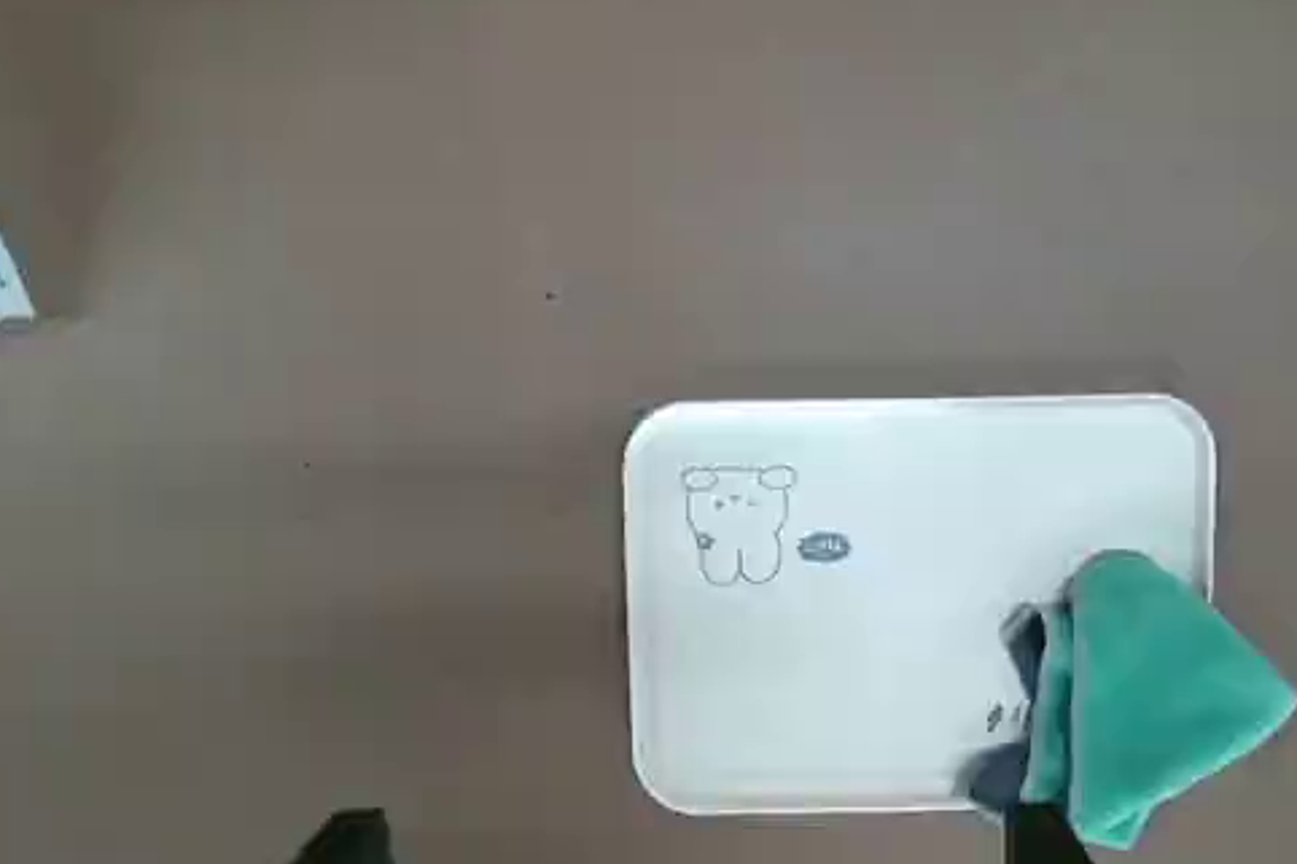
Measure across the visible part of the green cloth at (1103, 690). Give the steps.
Physical span: about 9.9 cm
Edges: (1046, 635), (1198, 780)
Span in the image = sqrt((1198 - 1046)^2 + (780 - 635)^2) = 210 px
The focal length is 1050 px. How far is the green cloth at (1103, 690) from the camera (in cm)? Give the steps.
Distance = focal length * physical span / span in the image = 1050 * 9.9 / 210 = 49.5 cm
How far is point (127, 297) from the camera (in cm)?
53.5
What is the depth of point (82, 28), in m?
0.52
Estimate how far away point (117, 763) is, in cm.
55.8
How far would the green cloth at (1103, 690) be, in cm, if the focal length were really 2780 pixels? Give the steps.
Distance = focal length * physical span / span in the image = 2780 * 9.9 / 210 = 131.1 cm
